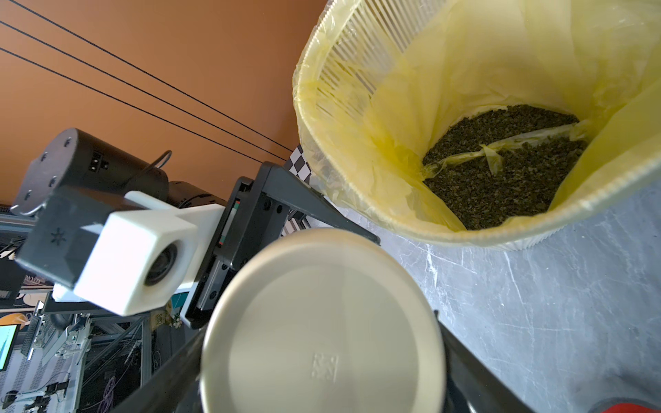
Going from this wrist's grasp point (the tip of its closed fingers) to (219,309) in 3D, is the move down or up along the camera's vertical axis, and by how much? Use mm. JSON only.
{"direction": "up", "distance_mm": 19}

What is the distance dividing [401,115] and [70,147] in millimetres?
333

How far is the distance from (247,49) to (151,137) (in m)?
0.29

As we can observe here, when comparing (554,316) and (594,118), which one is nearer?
(594,118)

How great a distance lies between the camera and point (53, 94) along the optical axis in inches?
16.39

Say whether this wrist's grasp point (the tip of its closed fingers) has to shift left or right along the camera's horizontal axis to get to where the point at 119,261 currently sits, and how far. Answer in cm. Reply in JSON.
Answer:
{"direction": "left", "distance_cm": 7.3}

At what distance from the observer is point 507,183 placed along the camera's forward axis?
32.6 cm

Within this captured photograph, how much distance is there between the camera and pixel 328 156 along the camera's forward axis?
6.94 inches

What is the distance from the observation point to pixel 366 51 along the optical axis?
0.26 meters

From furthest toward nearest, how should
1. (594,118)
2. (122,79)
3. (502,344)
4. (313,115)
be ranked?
(122,79) → (502,344) → (594,118) → (313,115)

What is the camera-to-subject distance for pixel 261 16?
19.47 inches

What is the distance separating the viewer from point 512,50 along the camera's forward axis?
0.28 meters

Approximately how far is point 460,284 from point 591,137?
0.23 meters

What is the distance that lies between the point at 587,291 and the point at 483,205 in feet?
0.46

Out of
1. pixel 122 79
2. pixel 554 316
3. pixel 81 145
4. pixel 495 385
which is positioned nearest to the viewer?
pixel 495 385

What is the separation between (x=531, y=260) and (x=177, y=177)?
2.427 ft

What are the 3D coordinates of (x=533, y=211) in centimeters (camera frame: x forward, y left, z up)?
(29.9, -27.2, -1.2)

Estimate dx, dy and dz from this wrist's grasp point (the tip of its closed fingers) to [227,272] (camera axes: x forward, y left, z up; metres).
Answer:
(0.065, 0.067, 0.005)

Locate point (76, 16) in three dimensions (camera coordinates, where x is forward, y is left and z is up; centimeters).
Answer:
(37.7, 40.4, 28.2)

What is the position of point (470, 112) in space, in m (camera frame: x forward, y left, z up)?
(0.382, -0.243, 0.137)

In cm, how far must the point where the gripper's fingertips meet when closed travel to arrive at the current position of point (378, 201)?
7.8

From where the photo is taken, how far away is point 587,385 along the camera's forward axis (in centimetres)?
26.0

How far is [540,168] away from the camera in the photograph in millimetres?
305

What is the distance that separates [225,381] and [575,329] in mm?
397

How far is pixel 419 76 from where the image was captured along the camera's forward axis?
0.30 m

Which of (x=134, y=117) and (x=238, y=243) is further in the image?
(x=134, y=117)
